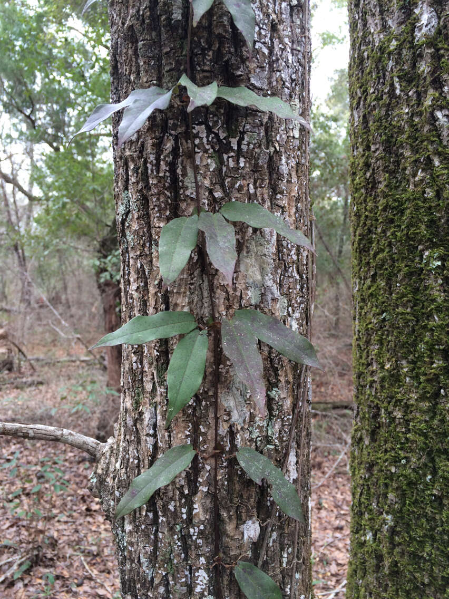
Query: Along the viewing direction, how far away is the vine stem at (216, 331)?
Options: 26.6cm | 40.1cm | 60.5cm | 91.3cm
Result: 60.5cm
